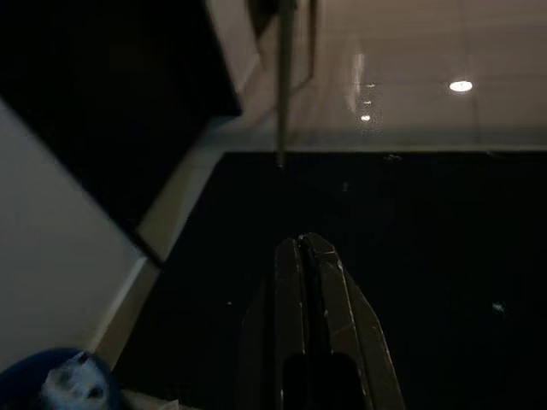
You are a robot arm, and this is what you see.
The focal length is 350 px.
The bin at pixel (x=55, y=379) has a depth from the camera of sixty-five centimetres.
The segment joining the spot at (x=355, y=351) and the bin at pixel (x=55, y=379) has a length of seventy-nine centimetres.
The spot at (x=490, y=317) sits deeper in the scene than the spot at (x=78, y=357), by thirteen centimetres.
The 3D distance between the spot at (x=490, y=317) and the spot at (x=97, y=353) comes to ninety-six centimetres.
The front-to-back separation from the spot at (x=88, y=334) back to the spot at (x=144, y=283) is fifteen centimetres.
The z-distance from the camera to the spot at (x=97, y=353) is eighty-eight centimetres.
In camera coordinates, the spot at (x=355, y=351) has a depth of seven centimetres.
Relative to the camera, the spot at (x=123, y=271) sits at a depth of ninety-seven centimetres.
